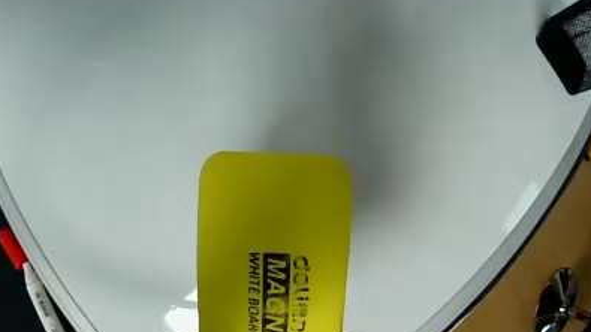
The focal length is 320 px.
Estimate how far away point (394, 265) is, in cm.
19.8
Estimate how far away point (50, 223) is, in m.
0.196
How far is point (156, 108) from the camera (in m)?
0.196
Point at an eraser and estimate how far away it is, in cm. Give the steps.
Position in the image: (273, 287)
Edges: (198, 298), (345, 302)
Size in pixels = √((345 − 198)² + (302 − 298)²) = 147 px
True size ≈ 4.4 cm
Distance = focal length × true size ÷ size in pixels = 320 × 4.4 ÷ 147 = 9.6 cm
